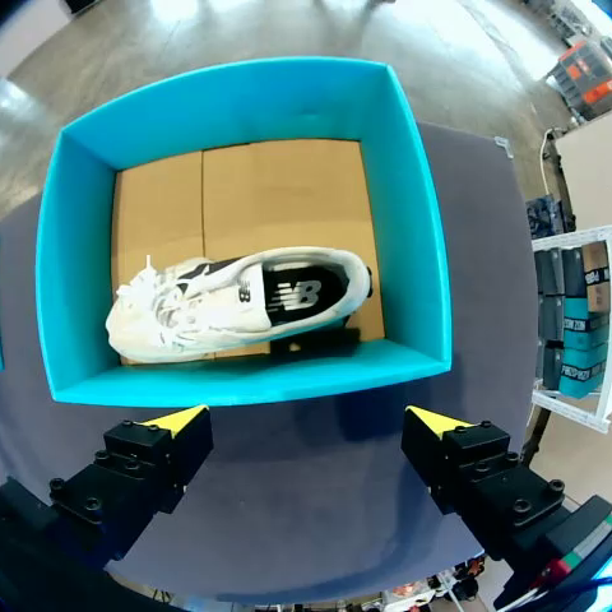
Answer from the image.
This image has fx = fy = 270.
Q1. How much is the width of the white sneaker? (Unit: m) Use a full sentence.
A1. From the image, the width of the white sneaker is estimated at 0.070 metres.

